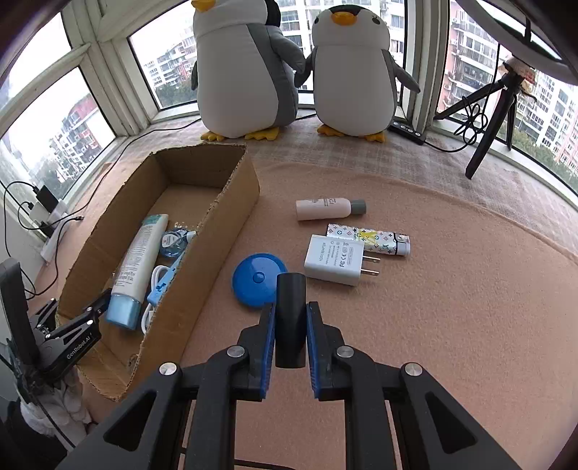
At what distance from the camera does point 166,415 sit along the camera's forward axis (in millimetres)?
44

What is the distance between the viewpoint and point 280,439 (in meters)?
0.129

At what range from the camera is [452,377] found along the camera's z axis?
13.0cm

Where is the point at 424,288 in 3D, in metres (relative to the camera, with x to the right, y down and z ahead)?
(0.122, 0.034, 0.175)

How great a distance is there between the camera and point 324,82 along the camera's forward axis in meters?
0.240

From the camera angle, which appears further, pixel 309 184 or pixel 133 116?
pixel 133 116

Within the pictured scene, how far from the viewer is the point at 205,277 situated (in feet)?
0.596

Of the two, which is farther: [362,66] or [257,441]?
[362,66]

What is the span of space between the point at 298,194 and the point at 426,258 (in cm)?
15.5

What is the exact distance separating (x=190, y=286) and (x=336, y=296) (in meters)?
0.120

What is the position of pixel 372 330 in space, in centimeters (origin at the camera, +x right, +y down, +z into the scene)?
(6.7, 6.5, 16.6)

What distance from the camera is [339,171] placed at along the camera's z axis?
260 mm

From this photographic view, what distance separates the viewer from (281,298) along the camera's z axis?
0.384ft

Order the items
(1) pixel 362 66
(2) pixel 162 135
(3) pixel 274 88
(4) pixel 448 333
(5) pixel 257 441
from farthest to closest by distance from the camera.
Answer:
1. (2) pixel 162 135
2. (3) pixel 274 88
3. (1) pixel 362 66
4. (4) pixel 448 333
5. (5) pixel 257 441

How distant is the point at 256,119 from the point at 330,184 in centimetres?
16.8

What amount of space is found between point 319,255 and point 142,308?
0.605 ft

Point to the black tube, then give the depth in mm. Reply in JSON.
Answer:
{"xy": [289, 318], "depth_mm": 113}

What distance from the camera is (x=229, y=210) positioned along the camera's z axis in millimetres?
191
